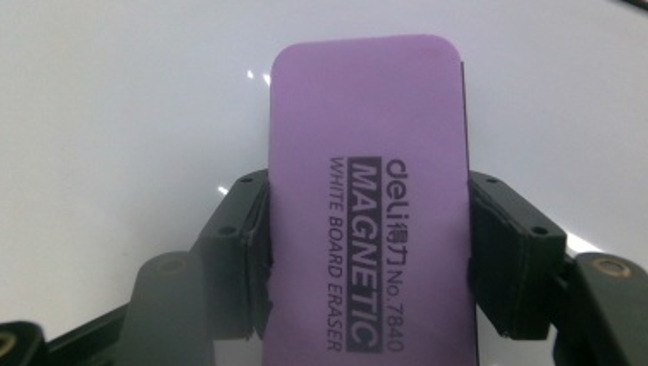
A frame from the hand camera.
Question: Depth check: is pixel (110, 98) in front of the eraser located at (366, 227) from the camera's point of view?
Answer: no

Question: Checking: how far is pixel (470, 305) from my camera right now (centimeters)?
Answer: 7.9 centimeters

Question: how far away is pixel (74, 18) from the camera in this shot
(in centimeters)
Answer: 15.3 centimeters

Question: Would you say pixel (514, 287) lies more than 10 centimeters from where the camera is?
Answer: no

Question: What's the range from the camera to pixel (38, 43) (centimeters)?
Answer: 15.5 centimeters

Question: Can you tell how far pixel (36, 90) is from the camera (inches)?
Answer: 5.9 inches

